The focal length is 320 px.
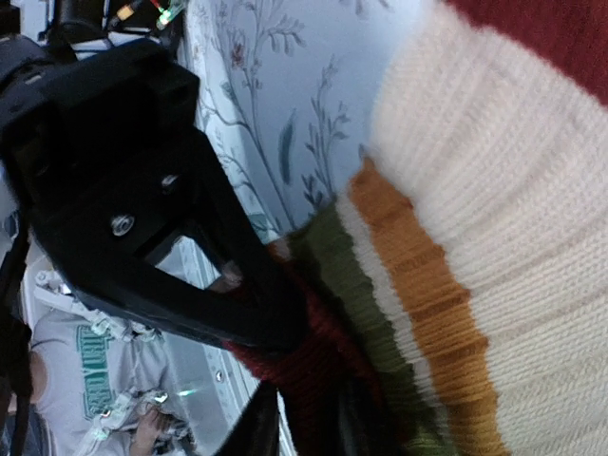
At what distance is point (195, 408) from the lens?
16.01 inches

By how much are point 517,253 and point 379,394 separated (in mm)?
55

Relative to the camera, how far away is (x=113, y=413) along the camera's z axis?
66.1 centimetres

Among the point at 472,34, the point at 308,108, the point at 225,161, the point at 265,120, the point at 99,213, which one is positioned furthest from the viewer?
the point at 225,161

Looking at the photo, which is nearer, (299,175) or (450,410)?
(450,410)

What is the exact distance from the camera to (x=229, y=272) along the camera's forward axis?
0.103 metres

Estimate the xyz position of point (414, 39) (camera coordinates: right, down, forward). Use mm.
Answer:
(27, -47, 69)

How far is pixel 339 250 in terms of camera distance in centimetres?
9.2

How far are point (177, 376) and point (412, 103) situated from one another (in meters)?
0.603

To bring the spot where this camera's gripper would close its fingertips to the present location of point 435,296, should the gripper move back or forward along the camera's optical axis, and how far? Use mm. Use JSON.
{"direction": "back", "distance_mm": 27}

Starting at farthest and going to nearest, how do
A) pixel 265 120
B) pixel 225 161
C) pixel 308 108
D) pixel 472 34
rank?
pixel 225 161 > pixel 265 120 > pixel 308 108 > pixel 472 34

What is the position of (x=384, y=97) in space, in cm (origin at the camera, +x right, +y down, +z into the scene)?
(2.1, -3.4, 8.0)

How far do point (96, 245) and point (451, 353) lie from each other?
92 mm

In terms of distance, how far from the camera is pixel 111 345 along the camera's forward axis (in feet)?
2.586

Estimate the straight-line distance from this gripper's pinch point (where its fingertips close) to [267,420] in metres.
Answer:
0.026

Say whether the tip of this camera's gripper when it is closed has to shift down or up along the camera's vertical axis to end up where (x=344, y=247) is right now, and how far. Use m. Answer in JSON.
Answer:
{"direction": "up", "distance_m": 0.046}

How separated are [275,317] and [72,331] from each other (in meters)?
0.987

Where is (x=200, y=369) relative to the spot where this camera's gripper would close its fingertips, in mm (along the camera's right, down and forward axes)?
(-113, 101, 219)

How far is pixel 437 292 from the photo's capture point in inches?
2.60

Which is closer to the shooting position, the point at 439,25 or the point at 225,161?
the point at 439,25

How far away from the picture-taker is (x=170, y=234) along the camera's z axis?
117 millimetres

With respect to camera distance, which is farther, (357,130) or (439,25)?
(357,130)

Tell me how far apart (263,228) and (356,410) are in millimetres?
94

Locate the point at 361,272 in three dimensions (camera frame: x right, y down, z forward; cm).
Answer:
(1.5, 1.2, 8.5)

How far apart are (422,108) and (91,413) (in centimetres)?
99.3

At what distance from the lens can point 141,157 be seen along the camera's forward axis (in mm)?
91

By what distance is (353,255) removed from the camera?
8.7cm
